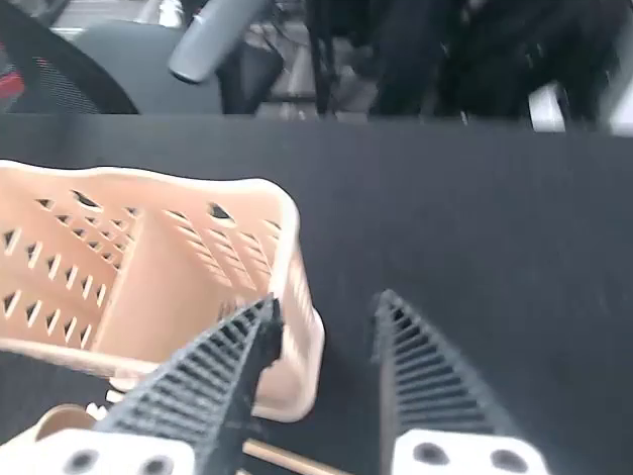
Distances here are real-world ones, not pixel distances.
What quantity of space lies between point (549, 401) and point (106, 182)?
27.5 centimetres

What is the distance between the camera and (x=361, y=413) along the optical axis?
28.2 centimetres

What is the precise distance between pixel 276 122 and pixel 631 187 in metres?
0.288

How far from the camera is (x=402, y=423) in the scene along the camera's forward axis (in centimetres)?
8.4

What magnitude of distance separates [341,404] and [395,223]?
0.137 m

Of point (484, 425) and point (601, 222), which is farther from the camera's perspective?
point (601, 222)

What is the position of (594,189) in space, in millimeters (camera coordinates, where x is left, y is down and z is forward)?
(-206, -36, 346)

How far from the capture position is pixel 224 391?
0.305ft

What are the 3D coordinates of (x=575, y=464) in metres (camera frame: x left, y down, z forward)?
(-0.144, 0.125, 0.258)

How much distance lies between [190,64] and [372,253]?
0.315 meters

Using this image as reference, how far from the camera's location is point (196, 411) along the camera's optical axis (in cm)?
8.7

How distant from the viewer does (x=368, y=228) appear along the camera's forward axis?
0.348 m

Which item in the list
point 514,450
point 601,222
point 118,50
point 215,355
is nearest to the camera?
point 514,450

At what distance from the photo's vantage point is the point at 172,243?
0.858 feet

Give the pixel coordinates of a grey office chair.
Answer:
(84, 84)

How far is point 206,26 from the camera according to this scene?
52.9cm

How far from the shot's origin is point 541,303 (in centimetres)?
30.5

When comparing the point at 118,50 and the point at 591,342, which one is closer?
the point at 591,342
